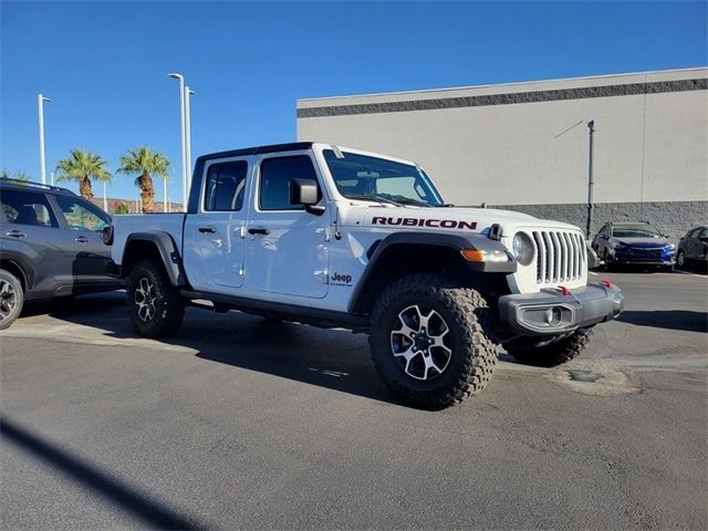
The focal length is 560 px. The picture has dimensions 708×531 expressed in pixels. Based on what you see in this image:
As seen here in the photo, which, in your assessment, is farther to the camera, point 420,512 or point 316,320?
point 316,320

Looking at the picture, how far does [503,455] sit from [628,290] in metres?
9.51

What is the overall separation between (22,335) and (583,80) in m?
24.0

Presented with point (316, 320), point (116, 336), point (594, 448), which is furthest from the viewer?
point (116, 336)

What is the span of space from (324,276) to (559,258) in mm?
1845

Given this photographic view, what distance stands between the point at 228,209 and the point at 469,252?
293cm

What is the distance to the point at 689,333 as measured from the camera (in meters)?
6.99

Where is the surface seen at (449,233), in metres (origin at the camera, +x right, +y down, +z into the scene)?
(0.66, -0.22, 3.89)

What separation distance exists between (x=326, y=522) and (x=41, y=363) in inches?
161

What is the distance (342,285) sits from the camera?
14.9 feet

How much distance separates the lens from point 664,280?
13.9 meters

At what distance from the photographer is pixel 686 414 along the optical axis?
4.05 metres

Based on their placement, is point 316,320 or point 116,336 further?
point 116,336

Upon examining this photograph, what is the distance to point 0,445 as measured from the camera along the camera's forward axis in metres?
3.50

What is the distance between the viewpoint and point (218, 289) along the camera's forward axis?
18.8 ft

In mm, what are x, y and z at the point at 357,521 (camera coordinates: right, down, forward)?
(18, 1191, 2615)

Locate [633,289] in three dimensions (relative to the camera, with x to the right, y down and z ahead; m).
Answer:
(5.84, 0.50, 11.77)

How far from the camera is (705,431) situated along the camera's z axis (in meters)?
3.71

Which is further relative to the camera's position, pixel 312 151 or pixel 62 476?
pixel 312 151

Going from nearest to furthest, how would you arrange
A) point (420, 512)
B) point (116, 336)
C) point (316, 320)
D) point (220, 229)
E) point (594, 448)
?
point (420, 512)
point (594, 448)
point (316, 320)
point (220, 229)
point (116, 336)

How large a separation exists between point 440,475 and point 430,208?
6.80ft

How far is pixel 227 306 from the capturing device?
5.87 meters

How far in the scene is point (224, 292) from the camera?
5668mm
